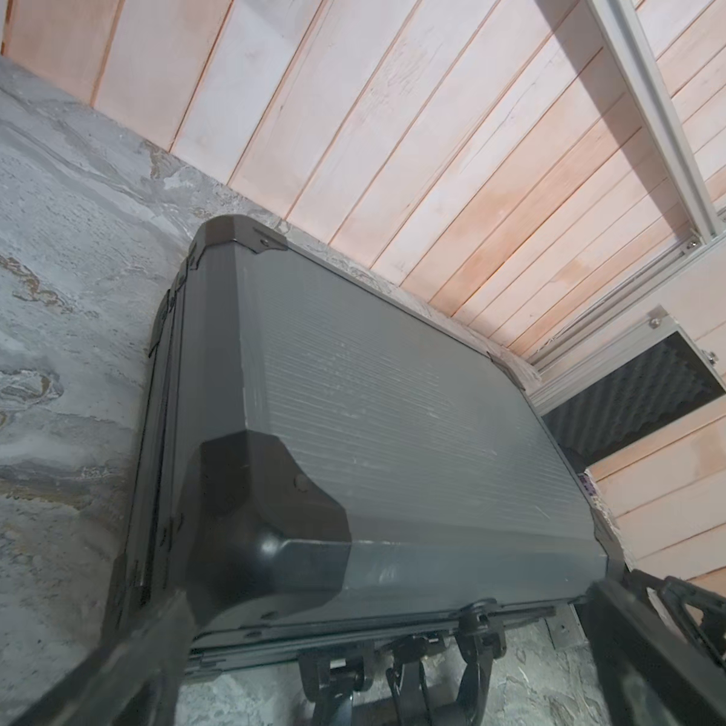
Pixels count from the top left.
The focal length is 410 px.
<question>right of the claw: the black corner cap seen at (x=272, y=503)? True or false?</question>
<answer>False</answer>
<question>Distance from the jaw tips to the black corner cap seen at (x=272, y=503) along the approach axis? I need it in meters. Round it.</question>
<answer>0.04 m</answer>
